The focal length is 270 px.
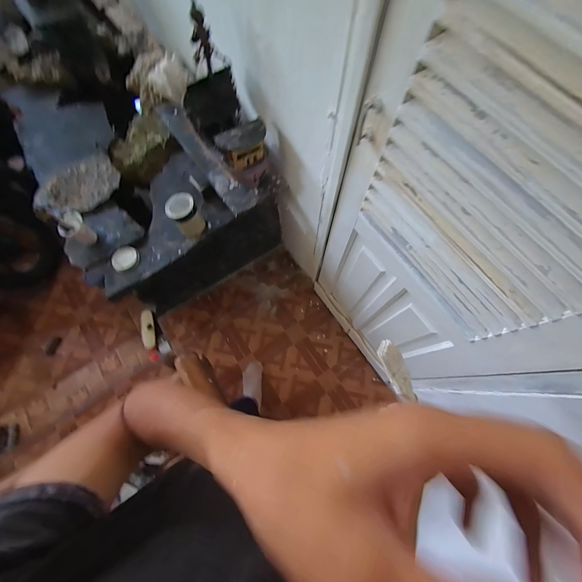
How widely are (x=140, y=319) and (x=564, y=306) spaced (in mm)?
1745

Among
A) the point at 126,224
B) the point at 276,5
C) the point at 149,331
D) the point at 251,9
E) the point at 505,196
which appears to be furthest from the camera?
the point at 149,331

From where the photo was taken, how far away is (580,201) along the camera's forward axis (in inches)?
13.75

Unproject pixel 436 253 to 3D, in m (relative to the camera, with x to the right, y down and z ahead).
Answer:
(0.325, -0.082, 0.614)

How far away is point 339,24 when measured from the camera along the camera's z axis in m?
0.502

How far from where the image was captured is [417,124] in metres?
0.478

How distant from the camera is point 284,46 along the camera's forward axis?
667mm

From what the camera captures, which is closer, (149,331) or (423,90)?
(423,90)

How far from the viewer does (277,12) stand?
24.55 inches

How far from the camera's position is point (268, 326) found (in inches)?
60.16

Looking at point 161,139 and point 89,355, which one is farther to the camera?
point 89,355

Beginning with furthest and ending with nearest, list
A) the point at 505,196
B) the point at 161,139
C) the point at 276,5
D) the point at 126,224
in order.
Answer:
the point at 161,139
the point at 126,224
the point at 276,5
the point at 505,196

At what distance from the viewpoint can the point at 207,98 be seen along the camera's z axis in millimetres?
878

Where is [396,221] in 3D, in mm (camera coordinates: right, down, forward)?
(257, -168, 666)

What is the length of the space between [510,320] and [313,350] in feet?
3.365

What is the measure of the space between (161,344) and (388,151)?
4.736 feet

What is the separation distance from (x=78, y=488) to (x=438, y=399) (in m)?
1.042

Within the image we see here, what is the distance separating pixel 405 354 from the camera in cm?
97.2

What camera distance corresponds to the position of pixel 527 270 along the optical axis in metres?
0.449

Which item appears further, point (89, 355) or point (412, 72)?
point (89, 355)

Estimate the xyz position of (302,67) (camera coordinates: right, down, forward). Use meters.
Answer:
(0.028, -0.532, 0.653)

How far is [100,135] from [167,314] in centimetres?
92.9

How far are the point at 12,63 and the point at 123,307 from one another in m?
1.401
